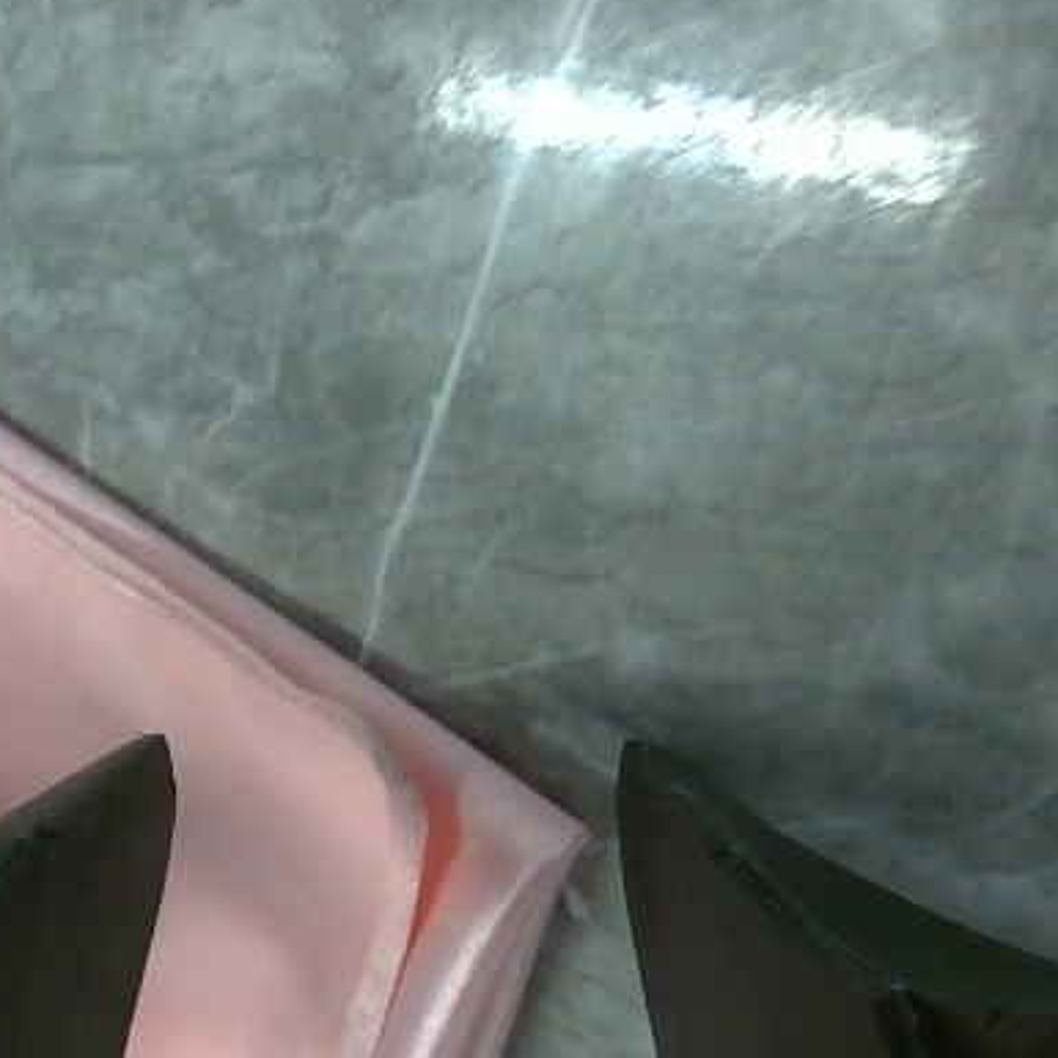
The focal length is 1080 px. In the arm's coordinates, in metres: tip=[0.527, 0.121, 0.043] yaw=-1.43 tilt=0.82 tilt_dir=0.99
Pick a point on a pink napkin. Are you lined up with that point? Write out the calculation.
Pink napkin: pixel (366, 872)
Where the gripper would land if lowered vertically: (489, 712)
Error right in the image ≈ -0.022 m
Error up in the image ≈ -0.037 m
Image right, in the arm's axes = (cos(yaw), sin(yaw)) = (cos(-1.43), sin(-1.43)) = (0.140, -0.990)
Image up, in the arm's axes = (-sin(yaw), cos(yaw)) = (0.990, 0.140)
Move = error right × image right + error up × image up = -0.022 × (0.140, -0.990) + (-0.037) × (0.990, 0.140) = (-0.040, 0.017) m
Target = tip + move = (0.527, 0.121) + (-0.040, 0.017) = (0.487, 0.138) m
Length of the move = √((-0.040)² + 0.017²) = 0.043 m
Lined up (within 0.02 m)? 0.043 ≥ 0.02, so no
